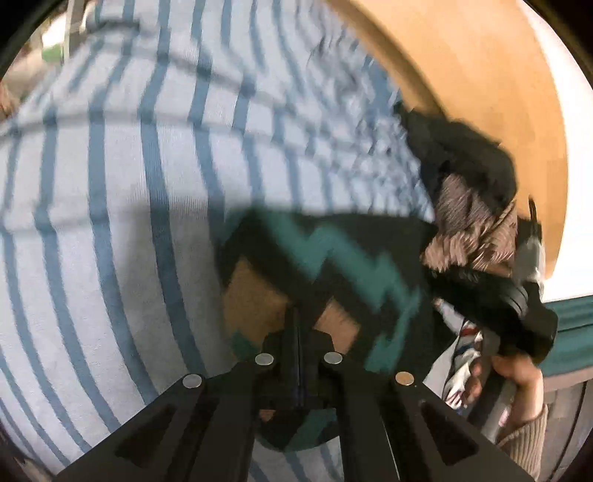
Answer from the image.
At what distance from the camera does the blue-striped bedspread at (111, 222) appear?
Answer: 0.117 meters
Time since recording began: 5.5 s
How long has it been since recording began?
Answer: It has been 5.5 seconds since recording began.
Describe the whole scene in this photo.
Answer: A bed with a blue-striped cover is seen from above, with a dark cloth item patterned in teal and tan lying on it. More crumpled black and brown fabric is near a light wooden panel. A hand holding a black device comes in from the right, and black gripper parts show at the bottom.
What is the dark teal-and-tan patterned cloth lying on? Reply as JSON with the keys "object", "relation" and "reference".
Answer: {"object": "dark teal-and-tan patterned cloth", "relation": "on", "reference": "blue-striped bedspread"}
